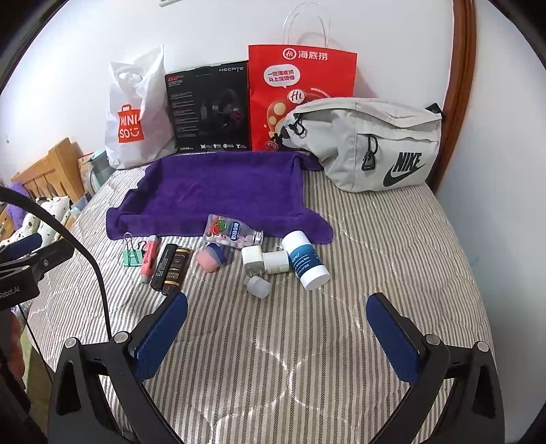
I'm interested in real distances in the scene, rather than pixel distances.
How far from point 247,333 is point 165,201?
0.993 ft

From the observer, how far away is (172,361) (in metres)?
0.191

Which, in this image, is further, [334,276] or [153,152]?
[153,152]

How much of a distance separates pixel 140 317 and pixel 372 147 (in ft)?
1.495

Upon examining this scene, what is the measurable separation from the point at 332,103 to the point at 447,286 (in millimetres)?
365

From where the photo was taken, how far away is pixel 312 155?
42.4cm

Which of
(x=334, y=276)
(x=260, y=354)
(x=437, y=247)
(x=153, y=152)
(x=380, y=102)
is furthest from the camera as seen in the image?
(x=153, y=152)

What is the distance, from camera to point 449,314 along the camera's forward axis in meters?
0.222

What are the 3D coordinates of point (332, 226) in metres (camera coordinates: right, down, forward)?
(0.090, -0.010, 0.338)

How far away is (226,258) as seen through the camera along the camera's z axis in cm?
29.5

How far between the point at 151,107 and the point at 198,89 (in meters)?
0.125

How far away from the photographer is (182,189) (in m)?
0.399

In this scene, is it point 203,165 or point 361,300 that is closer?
point 361,300

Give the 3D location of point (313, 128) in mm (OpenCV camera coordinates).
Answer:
(66, -196, 357)

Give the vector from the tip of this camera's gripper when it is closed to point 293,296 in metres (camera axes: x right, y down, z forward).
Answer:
(0.019, 0.044, 0.128)

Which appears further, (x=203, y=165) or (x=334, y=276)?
(x=203, y=165)

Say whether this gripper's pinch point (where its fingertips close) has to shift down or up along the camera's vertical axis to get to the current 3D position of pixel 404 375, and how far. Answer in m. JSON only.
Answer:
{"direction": "down", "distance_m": 0.021}

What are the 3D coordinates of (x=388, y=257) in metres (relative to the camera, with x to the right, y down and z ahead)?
(0.175, 0.038, 0.297)

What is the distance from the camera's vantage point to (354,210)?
14.46 inches

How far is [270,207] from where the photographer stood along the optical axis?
0.361 m

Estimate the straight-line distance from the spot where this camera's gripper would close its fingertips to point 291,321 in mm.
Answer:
125

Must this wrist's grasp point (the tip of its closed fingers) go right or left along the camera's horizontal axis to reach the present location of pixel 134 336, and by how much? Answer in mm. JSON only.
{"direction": "left", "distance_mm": 59}

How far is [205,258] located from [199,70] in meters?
0.421

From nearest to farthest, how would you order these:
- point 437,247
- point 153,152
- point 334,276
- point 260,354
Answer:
1. point 260,354
2. point 334,276
3. point 437,247
4. point 153,152

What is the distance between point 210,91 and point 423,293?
581 mm

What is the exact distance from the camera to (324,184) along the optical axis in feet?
1.369

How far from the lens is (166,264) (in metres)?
0.273
